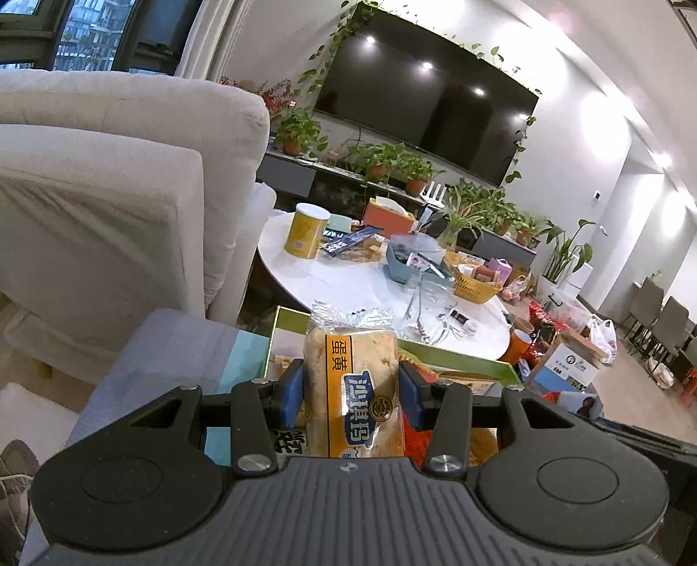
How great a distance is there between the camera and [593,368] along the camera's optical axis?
0.602 meters

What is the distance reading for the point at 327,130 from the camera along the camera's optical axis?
2132 millimetres

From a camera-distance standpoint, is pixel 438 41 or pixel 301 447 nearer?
pixel 301 447

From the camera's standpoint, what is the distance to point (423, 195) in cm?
235.3

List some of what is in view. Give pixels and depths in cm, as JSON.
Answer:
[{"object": "pastry packet", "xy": [351, 383], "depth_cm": 12.8}]

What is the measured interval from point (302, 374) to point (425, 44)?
2520 millimetres

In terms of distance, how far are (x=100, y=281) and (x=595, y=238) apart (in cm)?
402.5

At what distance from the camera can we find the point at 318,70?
1.881 meters

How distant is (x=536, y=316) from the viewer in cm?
94.0

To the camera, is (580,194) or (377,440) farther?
(580,194)

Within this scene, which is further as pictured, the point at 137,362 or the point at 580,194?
the point at 580,194

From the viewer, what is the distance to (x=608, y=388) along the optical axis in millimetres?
1769

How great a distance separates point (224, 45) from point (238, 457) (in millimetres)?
2352

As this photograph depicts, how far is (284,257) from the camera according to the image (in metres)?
0.764

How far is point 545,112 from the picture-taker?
208.1cm

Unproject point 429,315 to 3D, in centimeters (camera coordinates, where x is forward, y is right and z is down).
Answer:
(74.7, 19.3, 5.8)

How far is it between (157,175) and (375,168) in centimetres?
207.8

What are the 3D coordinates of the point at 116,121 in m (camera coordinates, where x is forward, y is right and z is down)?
(0.248, -0.248, -0.182)
